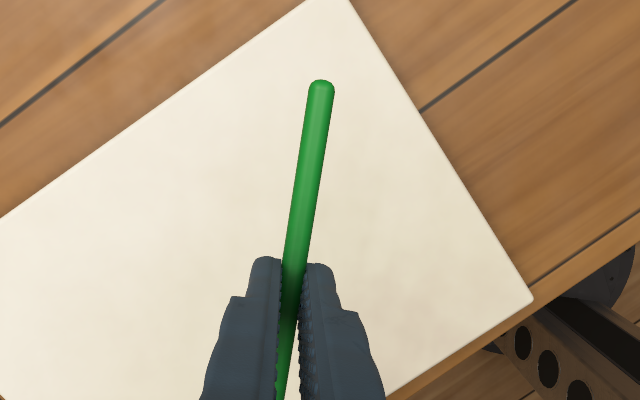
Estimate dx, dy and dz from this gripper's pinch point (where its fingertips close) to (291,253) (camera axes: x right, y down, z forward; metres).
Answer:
(0.001, -0.015, -0.012)

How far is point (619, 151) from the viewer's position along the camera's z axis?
0.32 m

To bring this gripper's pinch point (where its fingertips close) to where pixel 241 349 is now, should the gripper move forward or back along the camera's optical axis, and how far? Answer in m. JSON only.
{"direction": "back", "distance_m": 0.081}

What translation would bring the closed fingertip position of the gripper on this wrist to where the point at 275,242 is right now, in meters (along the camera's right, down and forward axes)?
(-0.015, -0.010, 0.099)

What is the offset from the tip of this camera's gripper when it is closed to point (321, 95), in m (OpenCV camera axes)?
(0.013, -0.075, -0.023)

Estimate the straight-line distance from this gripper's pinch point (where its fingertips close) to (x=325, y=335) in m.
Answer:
0.07

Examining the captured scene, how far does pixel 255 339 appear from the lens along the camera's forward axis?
0.13 metres

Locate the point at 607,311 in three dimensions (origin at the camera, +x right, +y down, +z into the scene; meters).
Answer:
(0.548, 0.213, 0.934)

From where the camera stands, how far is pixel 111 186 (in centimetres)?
29.0

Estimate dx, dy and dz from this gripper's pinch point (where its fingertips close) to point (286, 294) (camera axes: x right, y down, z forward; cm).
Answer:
(-0.1, 0.1, -0.9)

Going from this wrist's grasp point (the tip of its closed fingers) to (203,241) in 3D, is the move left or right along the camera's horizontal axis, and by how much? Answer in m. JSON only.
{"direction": "left", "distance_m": 0.059}

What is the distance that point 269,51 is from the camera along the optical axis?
0.920 feet

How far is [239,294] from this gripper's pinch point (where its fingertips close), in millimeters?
113

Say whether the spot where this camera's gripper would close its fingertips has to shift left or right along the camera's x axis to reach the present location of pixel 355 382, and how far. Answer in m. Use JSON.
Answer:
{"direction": "right", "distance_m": 0.021}

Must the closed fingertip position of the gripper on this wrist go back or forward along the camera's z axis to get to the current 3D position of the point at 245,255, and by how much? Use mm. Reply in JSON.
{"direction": "forward", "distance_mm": 99}

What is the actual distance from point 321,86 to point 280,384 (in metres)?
0.12

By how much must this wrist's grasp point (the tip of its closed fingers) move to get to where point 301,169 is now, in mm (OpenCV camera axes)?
(6, -48, -18)

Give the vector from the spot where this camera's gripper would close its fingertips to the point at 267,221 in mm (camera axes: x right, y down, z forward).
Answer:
(-20, -23, 96)
